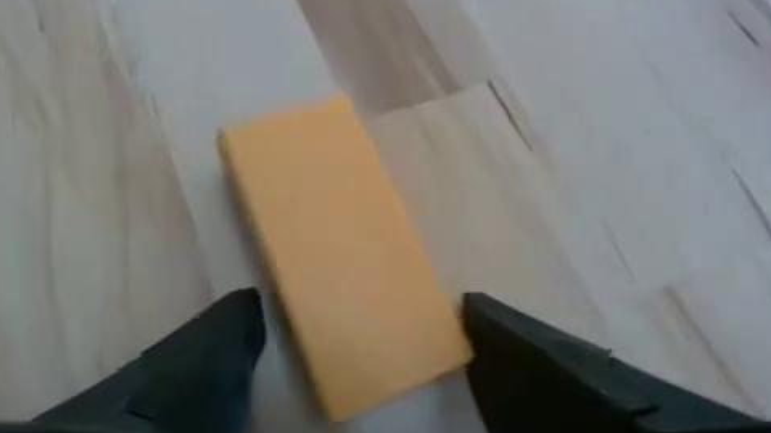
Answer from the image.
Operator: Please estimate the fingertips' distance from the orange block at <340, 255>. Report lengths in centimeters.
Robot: 2.2 centimeters
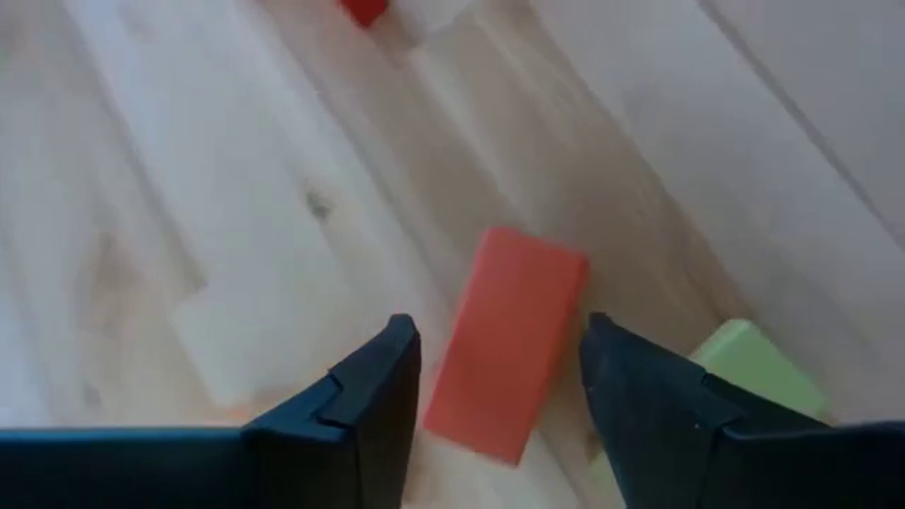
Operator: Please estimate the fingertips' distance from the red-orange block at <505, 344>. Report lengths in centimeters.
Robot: 1.5 centimeters
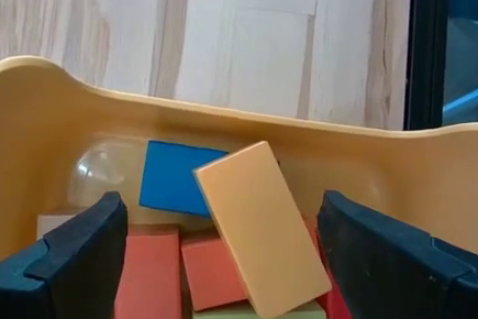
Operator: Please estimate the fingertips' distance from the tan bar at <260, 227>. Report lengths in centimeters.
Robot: 3.8 centimeters
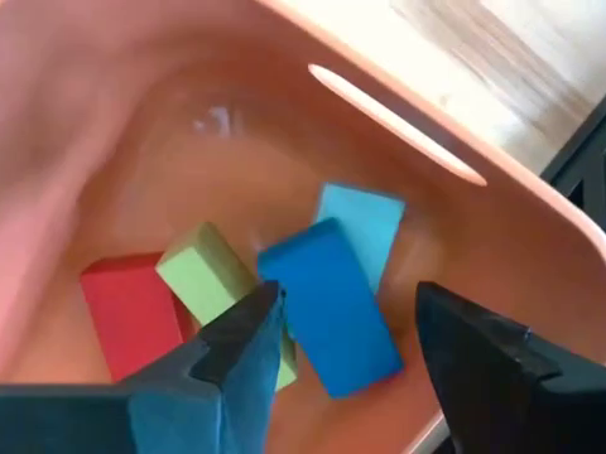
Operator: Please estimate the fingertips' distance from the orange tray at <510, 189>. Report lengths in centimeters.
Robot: 4.7 centimeters
